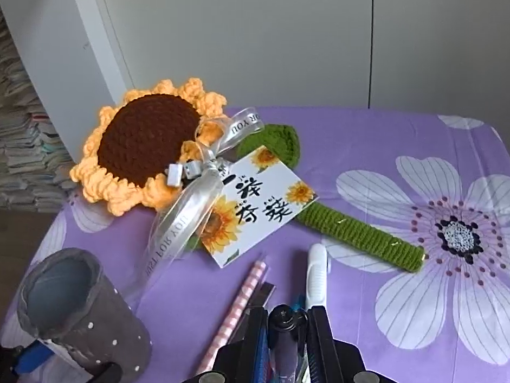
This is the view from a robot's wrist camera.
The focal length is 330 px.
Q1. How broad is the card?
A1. 0.107 metres

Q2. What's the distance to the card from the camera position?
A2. 0.309 metres

